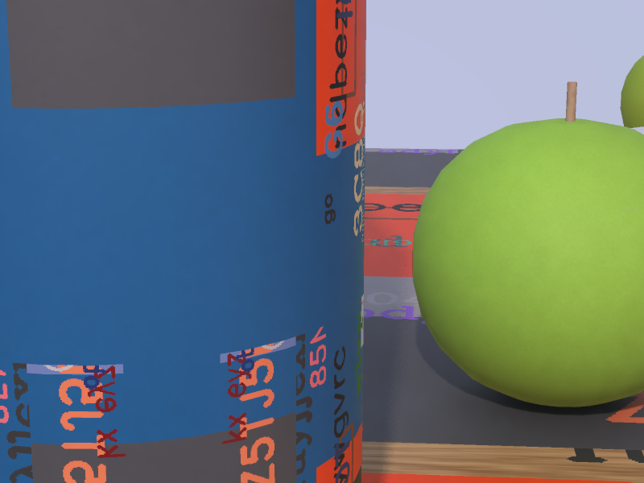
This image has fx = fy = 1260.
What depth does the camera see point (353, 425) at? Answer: Depth: 19.2 cm.
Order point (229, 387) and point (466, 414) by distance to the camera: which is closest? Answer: That's point (229, 387).
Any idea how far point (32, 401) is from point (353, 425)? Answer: Best guess: 5.2 cm.
